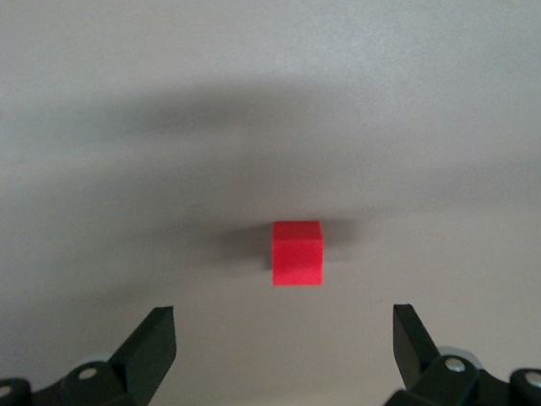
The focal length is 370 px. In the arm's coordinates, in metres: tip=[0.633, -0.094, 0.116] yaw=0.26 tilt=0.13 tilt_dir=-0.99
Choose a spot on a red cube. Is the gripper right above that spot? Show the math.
Red cube: pixel (298, 252)
Going straight down, the gripper lands at: (286, 226)
Gap right in the picture ≈ 0.009 m
Gap up in the picture ≈ -0.014 m
Picture right, in the arm's axes = (cos(yaw), sin(yaw)) = (cos(0.26), sin(0.26)) = (0.966, 0.257)
Picture up, in the arm's axes = (-sin(yaw), cos(yaw)) = (-0.257, 0.966)
Move = gap right × picture right + gap up × picture up = 0.009 × (0.966, 0.257) + (-0.014) × (-0.257, 0.966) = (0.012, -0.011) m
New position = tip + move = (0.633, -0.094) + (0.012, -0.011) = (0.645, -0.105) m
Length of the move = √(0.012² + (-0.011)²) = 0.016 m
Lined up (within 0.02 m)? 0.016 < 0.02, so yes
